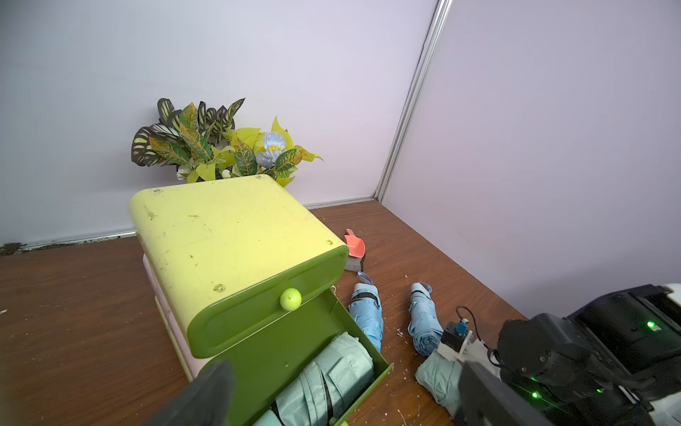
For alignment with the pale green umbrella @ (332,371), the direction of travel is left.
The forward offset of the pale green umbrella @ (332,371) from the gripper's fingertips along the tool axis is 5 inches.
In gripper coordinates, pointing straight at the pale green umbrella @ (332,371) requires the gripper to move down.
